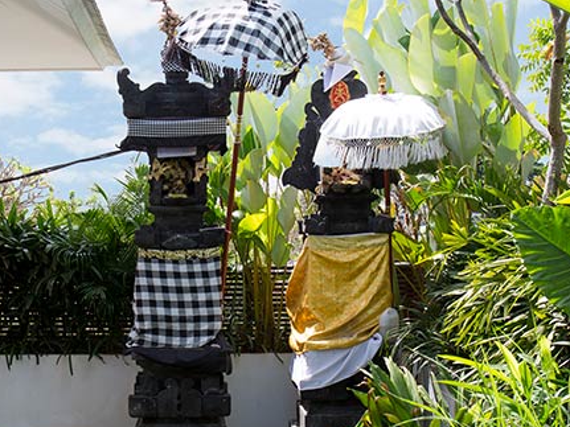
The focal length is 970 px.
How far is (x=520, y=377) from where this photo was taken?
3.10 meters

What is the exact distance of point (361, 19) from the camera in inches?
304

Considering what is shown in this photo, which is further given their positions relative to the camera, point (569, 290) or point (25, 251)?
point (25, 251)

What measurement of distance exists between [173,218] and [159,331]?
65cm

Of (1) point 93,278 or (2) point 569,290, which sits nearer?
(2) point 569,290

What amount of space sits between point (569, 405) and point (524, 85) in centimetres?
518

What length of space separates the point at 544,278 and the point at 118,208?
4.37 metres

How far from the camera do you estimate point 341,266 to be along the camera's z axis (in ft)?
18.2

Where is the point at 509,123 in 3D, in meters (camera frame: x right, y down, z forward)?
(1.46, -0.58, 6.48)

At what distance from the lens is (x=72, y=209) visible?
6.96 metres

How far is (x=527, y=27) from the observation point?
26.6 ft

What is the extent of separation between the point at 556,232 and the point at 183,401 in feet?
10.3

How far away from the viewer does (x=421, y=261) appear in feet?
18.4

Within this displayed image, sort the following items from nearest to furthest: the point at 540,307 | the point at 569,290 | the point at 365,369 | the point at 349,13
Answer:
1. the point at 569,290
2. the point at 540,307
3. the point at 365,369
4. the point at 349,13

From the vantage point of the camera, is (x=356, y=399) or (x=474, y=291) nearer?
(x=474, y=291)

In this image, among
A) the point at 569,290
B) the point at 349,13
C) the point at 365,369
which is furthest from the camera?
the point at 349,13

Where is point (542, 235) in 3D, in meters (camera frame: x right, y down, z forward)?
(0.72, 0.06, 2.77)

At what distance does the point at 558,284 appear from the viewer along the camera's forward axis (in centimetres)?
290

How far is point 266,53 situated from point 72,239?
205 centimetres

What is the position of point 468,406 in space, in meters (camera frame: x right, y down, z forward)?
(0.68, 0.71, 3.61)

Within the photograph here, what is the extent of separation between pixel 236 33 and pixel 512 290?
201 cm

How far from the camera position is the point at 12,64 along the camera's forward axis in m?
8.46

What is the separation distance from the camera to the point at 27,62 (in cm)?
838
